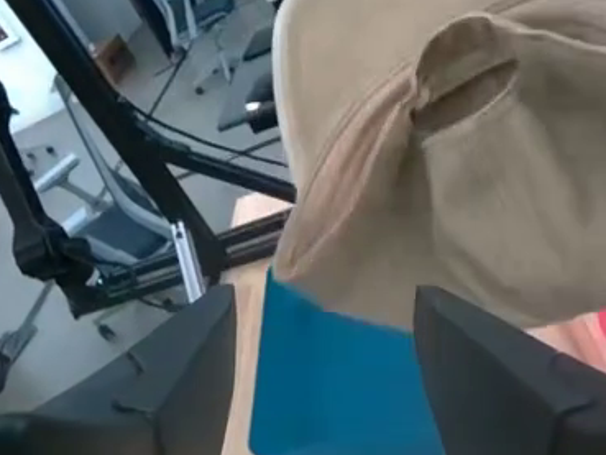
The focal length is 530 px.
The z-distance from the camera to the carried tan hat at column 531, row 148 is 208 millimetres.
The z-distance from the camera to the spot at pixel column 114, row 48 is 4724 millimetres.
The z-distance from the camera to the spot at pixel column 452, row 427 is 90 millimetres.
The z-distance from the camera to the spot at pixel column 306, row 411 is 555 millimetres.
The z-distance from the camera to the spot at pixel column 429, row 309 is 97 millimetres.
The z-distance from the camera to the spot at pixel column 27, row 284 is 2966 millimetres.
